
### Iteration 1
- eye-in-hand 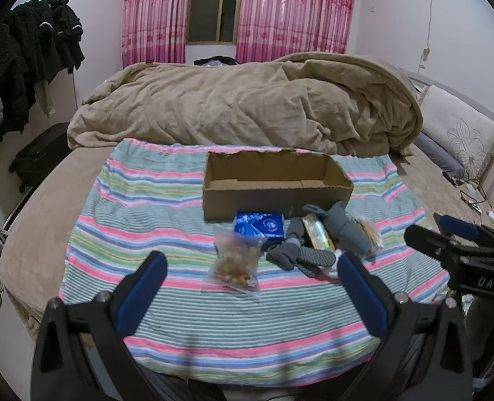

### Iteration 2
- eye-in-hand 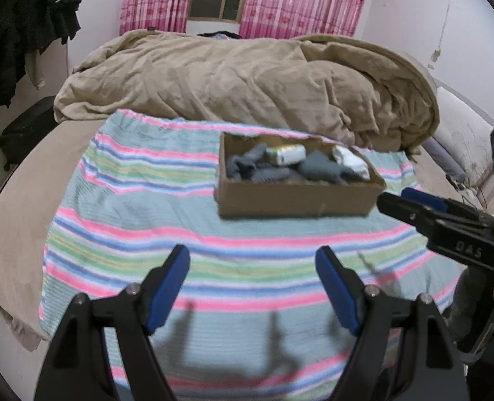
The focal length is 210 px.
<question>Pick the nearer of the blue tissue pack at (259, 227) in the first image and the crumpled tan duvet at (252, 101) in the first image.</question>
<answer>Going with the blue tissue pack.</answer>
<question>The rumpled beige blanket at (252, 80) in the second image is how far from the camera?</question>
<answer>It's about 16.6 inches away.</answer>
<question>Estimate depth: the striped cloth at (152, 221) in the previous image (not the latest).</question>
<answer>12.2 inches.</answer>
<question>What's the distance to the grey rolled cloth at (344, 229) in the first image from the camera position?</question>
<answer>Maybe 10.8 inches.</answer>
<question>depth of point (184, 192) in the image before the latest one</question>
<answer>Approximately 16.0 inches.</answer>
